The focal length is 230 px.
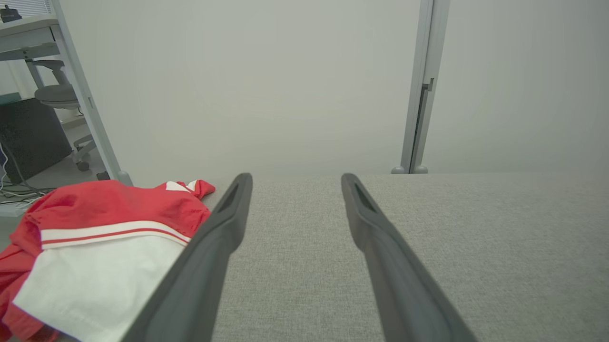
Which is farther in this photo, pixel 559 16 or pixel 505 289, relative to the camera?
pixel 559 16

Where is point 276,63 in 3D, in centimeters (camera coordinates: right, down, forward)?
(-7.6, -27.1, 61.9)

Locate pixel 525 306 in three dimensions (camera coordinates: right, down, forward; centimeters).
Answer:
(19.1, 12.3, 19.1)

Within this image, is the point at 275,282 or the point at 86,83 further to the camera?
the point at 86,83

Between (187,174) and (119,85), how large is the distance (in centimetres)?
33.3

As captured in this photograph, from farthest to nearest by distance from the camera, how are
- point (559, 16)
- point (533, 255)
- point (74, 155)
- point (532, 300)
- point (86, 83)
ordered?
point (74, 155) > point (86, 83) > point (559, 16) > point (533, 255) > point (532, 300)

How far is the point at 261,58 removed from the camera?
2.022 ft

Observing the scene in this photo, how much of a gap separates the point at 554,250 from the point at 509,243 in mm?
45

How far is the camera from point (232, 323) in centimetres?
20.1

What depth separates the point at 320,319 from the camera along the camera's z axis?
0.653 ft

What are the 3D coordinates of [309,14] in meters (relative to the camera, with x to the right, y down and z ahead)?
(0.010, -0.371, 0.564)

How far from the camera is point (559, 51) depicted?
547 millimetres

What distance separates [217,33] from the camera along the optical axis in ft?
1.96

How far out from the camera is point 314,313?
0.20 m

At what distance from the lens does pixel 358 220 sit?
0.08 meters

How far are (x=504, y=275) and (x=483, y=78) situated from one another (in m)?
0.57

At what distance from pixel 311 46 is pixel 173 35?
1.211 ft

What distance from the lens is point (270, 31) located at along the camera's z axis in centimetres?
58.7

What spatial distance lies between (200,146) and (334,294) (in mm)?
666

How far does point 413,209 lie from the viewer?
324mm

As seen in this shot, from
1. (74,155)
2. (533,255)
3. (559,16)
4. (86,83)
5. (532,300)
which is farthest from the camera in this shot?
(74,155)

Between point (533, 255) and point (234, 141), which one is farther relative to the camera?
point (234, 141)

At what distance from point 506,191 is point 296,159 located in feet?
1.69
